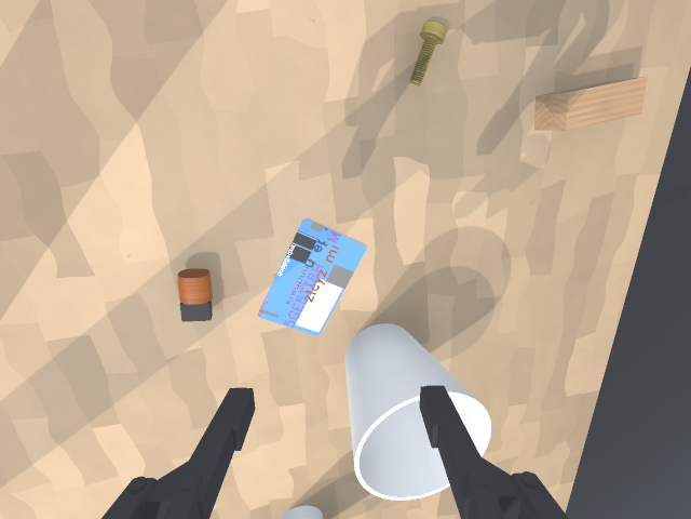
Query: Tell me the distance between the surface at [118, 180] and the block @ [590, 104]. No need to be exact. Answer in a sentence.
Result: The actual distance between the surface at [118, 180] and the block @ [590, 104] is close to 306 mm.
Query: Tell me the distance between the cup @ [402, 436] and the plug @ [195, 294]. No need to be exact. Answer in a sentence.
Result: The actual distance between the cup @ [402, 436] and the plug @ [195, 294] is close to 188 mm.
Query: Tell me the distance between the card @ [311, 278] and the bolt @ [430, 38]. No need to be exact. Answer in a sentence.
Result: The actual distance between the card @ [311, 278] and the bolt @ [430, 38] is close to 176 mm.
